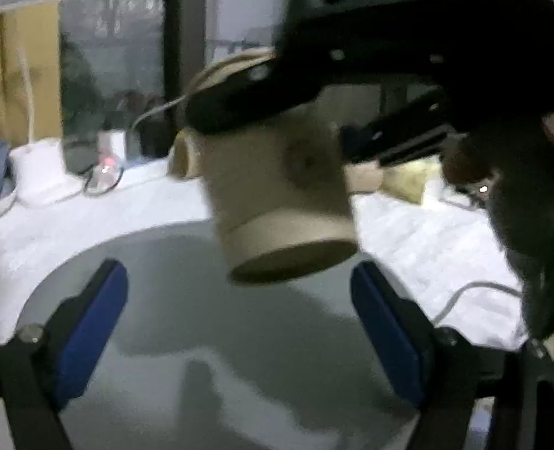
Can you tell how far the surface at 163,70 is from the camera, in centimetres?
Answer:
Somewhere near 66 centimetres.
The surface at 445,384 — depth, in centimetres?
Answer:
Its depth is about 6 centimetres.
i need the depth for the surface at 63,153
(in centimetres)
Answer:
Its depth is about 50 centimetres.
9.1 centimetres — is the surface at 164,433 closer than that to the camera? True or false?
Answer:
False
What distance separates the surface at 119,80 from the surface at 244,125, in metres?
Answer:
The distance is about 0.63 metres.
